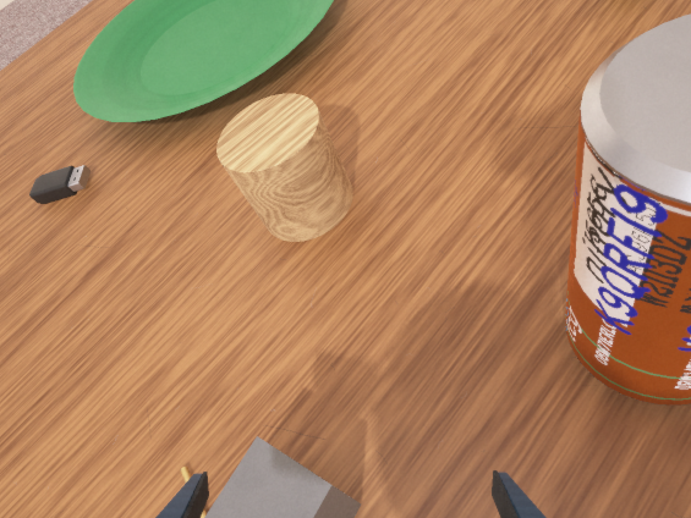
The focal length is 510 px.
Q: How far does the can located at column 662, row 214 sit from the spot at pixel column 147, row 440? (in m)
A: 0.240 m
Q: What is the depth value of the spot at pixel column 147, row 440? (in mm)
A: 251 mm
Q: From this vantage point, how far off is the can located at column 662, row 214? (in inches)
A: 4.4 in
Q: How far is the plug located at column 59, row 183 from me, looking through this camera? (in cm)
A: 38.8 cm
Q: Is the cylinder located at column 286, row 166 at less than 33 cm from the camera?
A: yes
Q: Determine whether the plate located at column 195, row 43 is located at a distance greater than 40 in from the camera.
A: no
